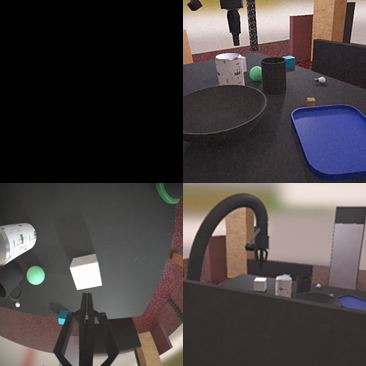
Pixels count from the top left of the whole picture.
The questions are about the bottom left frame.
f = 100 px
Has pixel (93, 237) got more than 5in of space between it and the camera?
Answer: Yes
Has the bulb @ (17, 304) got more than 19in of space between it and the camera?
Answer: No
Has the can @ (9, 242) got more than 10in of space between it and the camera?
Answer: No
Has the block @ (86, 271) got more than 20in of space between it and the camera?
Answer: No
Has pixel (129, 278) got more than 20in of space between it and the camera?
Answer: No
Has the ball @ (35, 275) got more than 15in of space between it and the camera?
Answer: No
